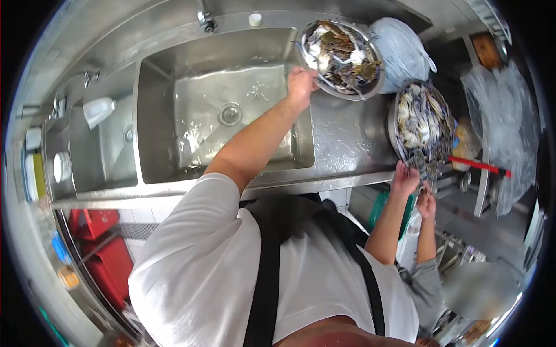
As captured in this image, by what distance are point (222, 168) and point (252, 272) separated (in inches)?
8.18

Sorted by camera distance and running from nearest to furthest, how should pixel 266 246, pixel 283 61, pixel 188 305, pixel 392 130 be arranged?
pixel 188 305 → pixel 266 246 → pixel 392 130 → pixel 283 61

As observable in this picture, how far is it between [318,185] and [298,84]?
298 mm

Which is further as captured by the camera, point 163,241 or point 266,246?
point 266,246

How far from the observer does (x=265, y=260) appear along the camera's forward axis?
176 millimetres

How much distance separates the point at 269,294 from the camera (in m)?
0.142

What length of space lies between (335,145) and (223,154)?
1.200ft

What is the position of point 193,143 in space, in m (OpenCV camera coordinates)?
(-0.415, -0.153, 0.800)

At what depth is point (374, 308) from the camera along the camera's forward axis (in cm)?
15.1

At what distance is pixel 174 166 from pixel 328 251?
0.792m

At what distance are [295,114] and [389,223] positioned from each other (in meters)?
0.375

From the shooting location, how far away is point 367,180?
1.841 feet

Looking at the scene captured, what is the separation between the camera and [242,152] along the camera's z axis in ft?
1.073

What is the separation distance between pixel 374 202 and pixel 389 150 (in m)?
0.610

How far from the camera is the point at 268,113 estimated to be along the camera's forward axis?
36.9cm

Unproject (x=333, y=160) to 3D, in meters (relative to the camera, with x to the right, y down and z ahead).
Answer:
(0.176, -0.043, 0.552)

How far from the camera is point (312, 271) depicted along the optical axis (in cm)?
18.5

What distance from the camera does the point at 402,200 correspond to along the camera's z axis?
1.376 feet

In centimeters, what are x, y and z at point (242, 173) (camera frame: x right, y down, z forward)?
(-6.6, 0.0, 33.1)

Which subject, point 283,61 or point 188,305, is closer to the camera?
point 188,305

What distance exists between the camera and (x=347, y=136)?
0.546m

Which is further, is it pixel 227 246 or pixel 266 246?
pixel 266 246

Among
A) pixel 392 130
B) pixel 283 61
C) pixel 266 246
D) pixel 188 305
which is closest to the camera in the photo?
pixel 188 305
